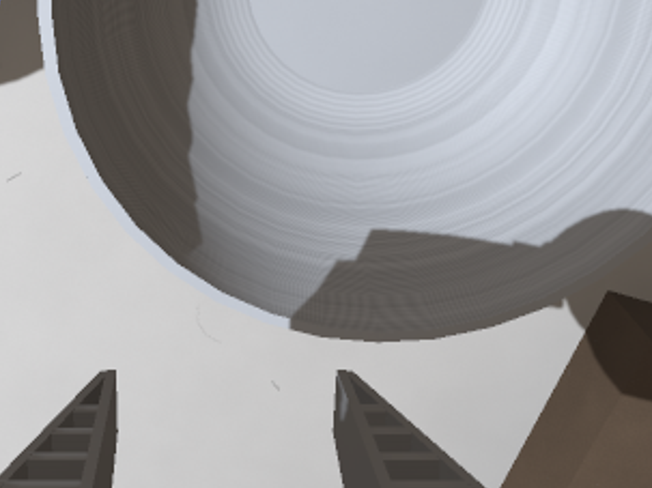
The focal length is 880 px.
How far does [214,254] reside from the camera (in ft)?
0.742

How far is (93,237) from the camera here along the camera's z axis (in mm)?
271

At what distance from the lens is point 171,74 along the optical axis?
0.231 metres

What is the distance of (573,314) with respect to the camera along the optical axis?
30.9 cm

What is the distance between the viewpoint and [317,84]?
255 millimetres

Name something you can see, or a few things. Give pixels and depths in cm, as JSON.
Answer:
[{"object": "block", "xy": [650, 446], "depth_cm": 29.9}]

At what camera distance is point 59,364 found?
0.291 meters

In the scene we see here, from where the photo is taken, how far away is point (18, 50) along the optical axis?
0.788 ft
